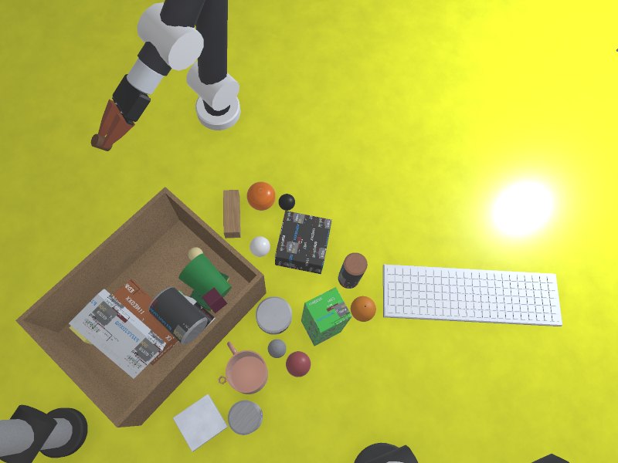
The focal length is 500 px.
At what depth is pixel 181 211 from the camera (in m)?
1.145

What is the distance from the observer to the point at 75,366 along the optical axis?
1020mm

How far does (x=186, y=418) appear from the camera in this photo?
42.80 inches

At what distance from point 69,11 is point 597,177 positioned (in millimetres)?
1577

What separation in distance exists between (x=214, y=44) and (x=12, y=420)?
83.1 cm

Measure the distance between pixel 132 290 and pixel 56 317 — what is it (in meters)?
0.168

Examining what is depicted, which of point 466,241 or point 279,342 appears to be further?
point 466,241

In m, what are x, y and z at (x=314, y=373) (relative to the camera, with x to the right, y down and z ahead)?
(0.012, 0.328, 1.154)

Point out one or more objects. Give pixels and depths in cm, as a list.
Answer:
- keyboard (470, 295): 121.8 cm
- ball (286, 201): 125.3 cm
- box (303, 242): 118.6 cm
- block (214, 300): 108.2 cm

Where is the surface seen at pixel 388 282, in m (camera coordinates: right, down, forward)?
(0.195, 0.125, 1.220)

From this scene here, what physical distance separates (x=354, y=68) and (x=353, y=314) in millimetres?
725

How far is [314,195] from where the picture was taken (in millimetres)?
1308

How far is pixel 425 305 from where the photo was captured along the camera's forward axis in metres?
1.204

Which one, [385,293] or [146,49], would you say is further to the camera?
[385,293]

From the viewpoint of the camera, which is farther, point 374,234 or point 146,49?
point 374,234

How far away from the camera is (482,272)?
124.3 cm

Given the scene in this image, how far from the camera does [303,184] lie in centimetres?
131.7

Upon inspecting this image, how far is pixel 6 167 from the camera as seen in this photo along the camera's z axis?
4.239ft
